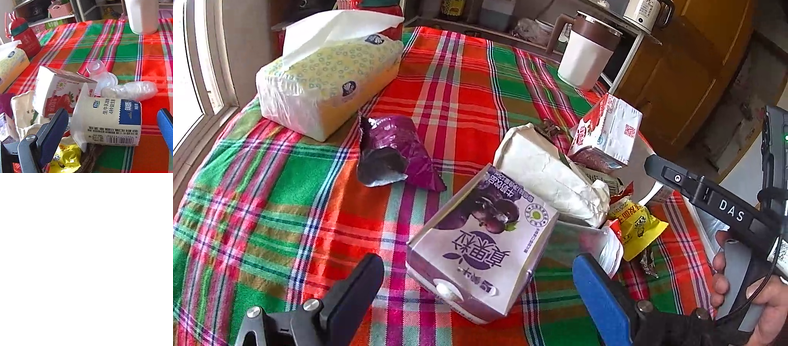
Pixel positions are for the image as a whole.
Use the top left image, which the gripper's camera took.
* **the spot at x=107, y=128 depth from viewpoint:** 0.112 m
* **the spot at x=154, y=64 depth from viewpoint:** 0.206 m
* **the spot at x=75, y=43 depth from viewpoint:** 0.346 m
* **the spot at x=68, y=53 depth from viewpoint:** 0.319 m
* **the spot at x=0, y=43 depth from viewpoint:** 1.096 m
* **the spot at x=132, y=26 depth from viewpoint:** 0.291 m
